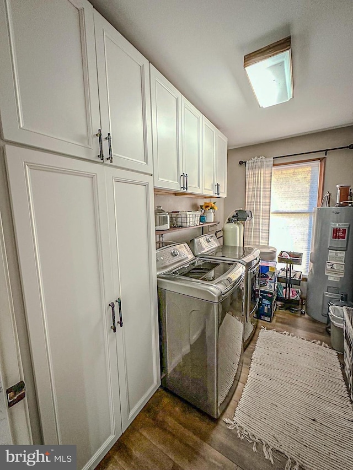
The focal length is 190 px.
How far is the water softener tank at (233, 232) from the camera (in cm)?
260.7
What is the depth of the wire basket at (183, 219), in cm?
202.7
